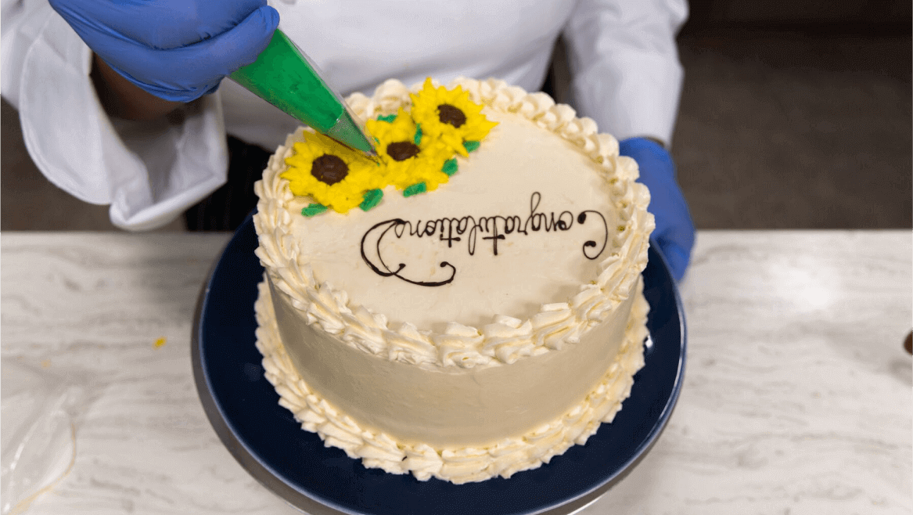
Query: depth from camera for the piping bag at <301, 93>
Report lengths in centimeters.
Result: 48.6 centimeters
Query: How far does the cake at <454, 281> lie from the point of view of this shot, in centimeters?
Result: 50.9 centimeters
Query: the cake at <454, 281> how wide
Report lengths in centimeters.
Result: 23.9 centimeters
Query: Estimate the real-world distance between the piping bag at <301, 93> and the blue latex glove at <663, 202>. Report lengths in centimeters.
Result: 29.5 centimeters
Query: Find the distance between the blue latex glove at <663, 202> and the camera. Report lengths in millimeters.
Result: 662 millimeters
